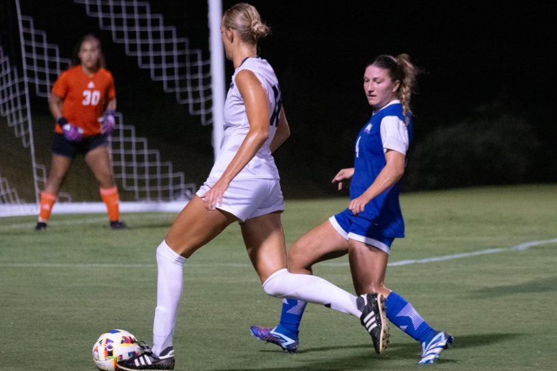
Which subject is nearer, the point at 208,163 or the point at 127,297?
the point at 127,297

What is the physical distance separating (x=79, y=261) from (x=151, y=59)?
42.4 ft

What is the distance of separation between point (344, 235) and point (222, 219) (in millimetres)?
1749

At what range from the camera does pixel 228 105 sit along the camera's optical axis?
458 inches

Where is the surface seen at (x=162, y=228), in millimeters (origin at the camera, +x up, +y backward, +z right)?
(-500, -28893, -1355)

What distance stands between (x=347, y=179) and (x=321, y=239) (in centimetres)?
42

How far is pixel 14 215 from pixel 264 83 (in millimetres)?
20558

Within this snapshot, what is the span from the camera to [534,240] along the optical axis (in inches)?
1002

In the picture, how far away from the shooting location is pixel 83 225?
30.1 metres

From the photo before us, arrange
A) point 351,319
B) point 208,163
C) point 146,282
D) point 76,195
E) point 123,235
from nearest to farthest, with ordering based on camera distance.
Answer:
point 351,319, point 146,282, point 123,235, point 76,195, point 208,163

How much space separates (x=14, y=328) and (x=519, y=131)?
36.3m

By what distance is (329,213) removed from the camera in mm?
32948

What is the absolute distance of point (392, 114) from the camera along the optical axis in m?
12.5

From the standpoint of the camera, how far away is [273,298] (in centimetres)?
1731

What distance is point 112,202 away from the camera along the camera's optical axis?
2787 centimetres

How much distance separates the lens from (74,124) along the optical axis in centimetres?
2683

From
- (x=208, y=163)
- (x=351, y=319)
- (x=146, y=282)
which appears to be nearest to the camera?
(x=351, y=319)

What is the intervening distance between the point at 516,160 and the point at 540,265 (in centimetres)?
2878

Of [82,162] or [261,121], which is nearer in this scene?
[261,121]

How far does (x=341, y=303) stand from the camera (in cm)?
1149

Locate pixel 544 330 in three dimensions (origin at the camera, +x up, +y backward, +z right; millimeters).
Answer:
(-835, -14190, 1531)

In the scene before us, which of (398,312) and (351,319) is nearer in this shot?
(398,312)

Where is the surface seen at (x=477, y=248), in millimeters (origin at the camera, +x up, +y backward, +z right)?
(-614, -24174, 1949)
